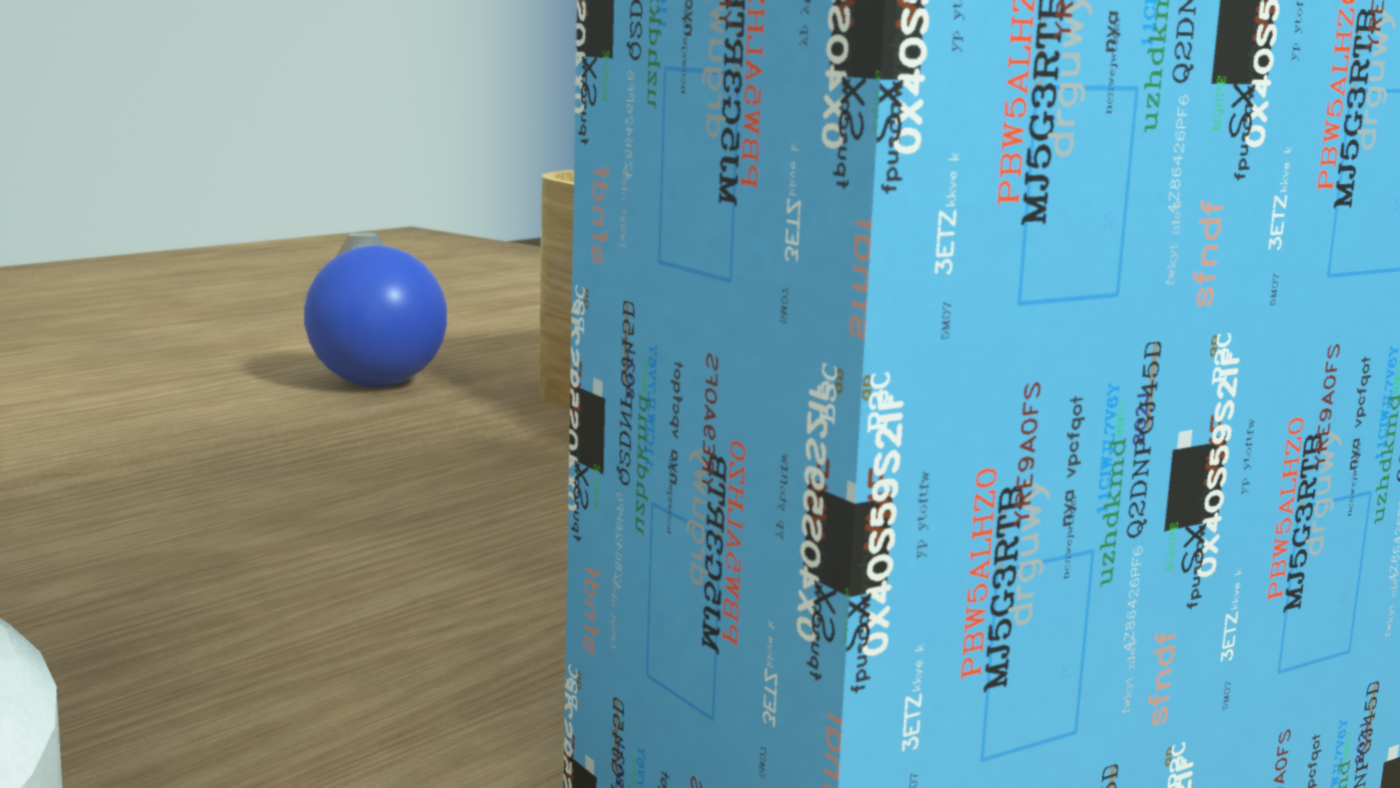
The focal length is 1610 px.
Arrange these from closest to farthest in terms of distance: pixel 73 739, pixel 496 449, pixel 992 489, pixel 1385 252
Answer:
pixel 992 489, pixel 1385 252, pixel 73 739, pixel 496 449

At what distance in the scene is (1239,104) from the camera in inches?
7.34

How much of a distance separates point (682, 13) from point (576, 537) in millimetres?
73

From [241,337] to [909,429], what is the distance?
42.9 cm

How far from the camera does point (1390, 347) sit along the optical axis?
0.699 ft

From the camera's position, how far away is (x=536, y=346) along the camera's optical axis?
0.56m

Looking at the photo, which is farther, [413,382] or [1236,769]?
[413,382]

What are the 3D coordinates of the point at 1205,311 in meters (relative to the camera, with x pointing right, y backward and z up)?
(0.060, -0.191, 0.010)

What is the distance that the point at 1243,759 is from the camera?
21.4 cm

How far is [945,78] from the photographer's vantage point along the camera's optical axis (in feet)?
0.53

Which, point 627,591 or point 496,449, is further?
point 496,449

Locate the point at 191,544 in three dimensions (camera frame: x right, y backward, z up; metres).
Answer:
(-0.108, -0.343, -0.032)

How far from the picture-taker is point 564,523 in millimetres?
366

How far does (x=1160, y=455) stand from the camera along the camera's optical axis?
0.629ft

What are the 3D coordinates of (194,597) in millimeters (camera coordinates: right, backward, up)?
(-98, -312, -40)

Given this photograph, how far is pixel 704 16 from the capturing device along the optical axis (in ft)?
0.59

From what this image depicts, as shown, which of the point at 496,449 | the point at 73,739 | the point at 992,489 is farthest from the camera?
the point at 496,449

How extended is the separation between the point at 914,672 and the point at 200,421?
1.026 ft

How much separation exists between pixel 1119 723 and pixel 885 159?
0.269 feet

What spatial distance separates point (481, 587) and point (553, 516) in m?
0.05

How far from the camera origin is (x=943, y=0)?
6.26 inches

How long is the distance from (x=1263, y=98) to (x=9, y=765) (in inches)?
6.26

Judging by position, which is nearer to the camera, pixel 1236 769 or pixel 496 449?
pixel 1236 769
